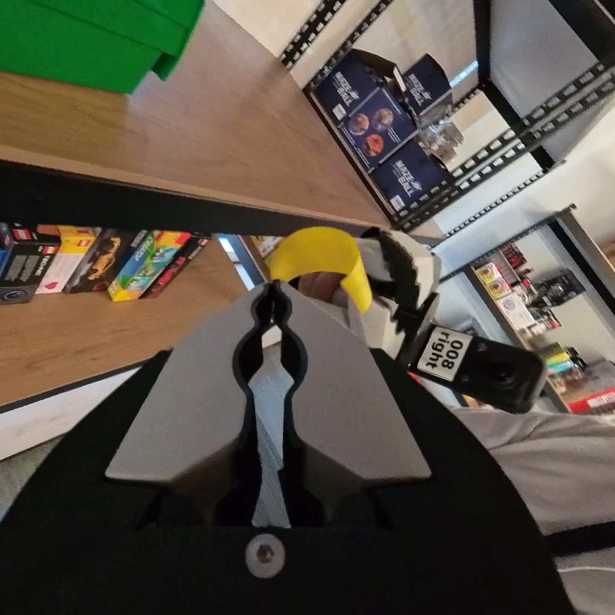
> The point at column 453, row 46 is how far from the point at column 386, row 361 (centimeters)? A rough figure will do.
187 centimeters.
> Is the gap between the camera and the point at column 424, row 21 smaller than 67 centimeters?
No.
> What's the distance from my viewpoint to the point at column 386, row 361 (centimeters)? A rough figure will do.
9 centimeters.
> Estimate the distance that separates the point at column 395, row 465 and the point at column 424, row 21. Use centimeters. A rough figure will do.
162 centimeters.
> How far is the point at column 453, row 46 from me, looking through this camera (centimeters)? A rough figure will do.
151 centimeters.
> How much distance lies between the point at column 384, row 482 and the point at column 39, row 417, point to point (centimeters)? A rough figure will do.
131 centimeters.
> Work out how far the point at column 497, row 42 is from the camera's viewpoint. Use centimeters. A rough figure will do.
154 centimeters.
